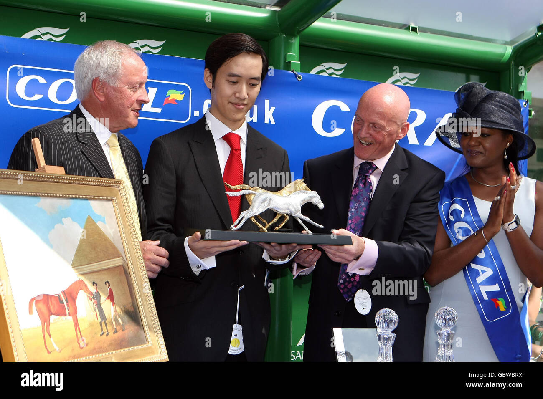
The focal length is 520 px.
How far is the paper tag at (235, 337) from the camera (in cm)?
223.0
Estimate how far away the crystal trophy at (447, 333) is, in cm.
174.9
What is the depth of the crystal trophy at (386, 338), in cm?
168.3
